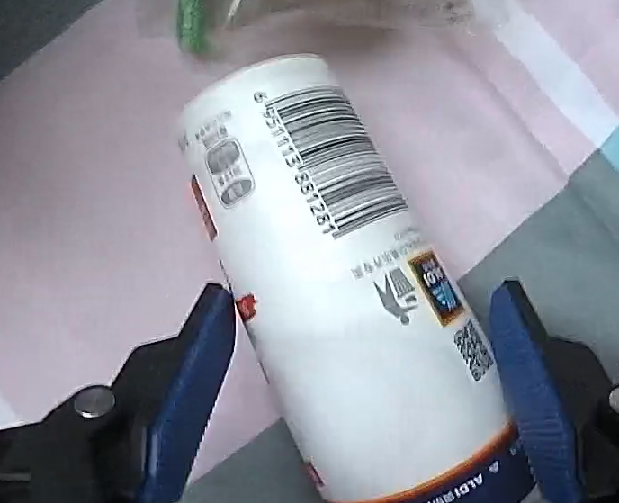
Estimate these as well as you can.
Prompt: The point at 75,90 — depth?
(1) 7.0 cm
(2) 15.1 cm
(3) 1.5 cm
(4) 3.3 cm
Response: (2)

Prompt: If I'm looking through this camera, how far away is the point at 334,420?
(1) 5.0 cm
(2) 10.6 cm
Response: (2)

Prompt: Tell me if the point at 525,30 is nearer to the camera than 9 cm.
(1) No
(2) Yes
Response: (1)

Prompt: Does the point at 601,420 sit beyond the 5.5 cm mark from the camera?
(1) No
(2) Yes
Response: (2)

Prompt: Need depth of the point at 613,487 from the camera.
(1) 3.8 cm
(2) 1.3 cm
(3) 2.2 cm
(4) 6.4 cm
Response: (4)

